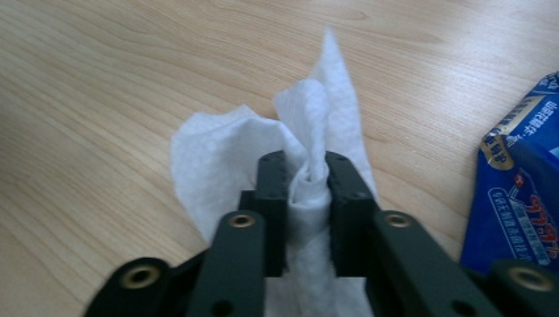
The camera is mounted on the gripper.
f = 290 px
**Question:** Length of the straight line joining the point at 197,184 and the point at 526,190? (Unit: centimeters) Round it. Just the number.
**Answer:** 12

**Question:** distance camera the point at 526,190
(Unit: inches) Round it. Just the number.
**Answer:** 4

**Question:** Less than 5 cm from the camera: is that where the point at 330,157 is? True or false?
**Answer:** false

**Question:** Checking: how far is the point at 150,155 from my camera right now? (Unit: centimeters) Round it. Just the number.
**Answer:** 13

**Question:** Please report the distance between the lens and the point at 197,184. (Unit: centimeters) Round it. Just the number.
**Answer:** 10

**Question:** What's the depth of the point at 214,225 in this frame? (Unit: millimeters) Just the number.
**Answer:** 93

